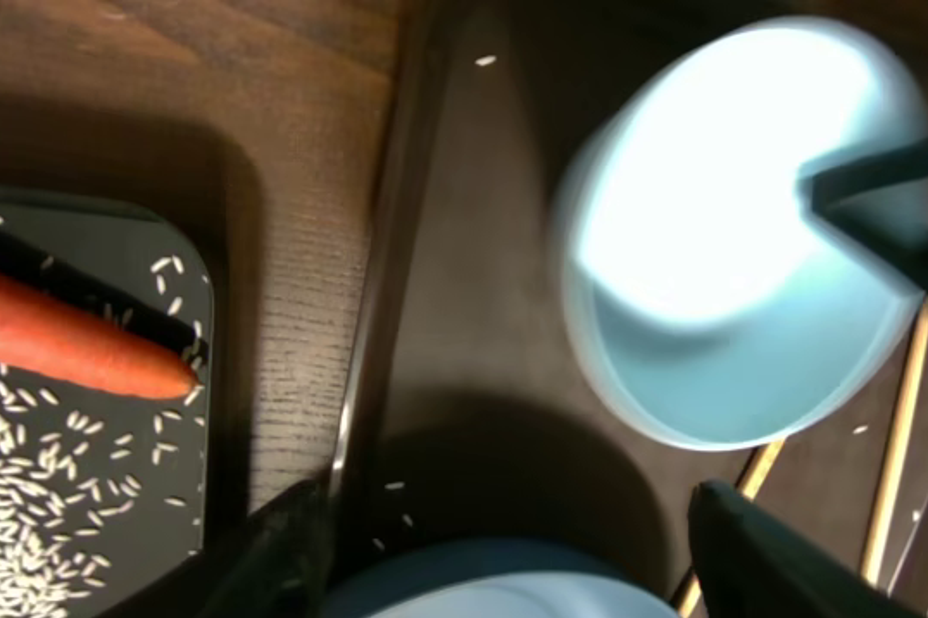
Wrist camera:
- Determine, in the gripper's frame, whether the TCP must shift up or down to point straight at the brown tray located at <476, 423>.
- Down.
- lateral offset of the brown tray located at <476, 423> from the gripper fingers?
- 1.4 cm to the left.
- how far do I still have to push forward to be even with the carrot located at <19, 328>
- 7.3 cm.
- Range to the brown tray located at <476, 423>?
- 22.0 cm.
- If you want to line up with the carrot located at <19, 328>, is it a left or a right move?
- Left.
